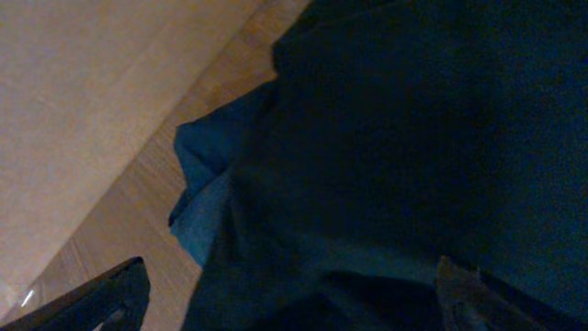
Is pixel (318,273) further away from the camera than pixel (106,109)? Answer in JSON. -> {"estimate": false}
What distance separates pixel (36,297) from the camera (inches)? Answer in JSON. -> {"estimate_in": 12.0}
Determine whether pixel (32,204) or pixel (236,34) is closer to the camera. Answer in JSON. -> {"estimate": "pixel (32,204)"}
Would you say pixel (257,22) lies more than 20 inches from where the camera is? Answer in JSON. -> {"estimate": false}
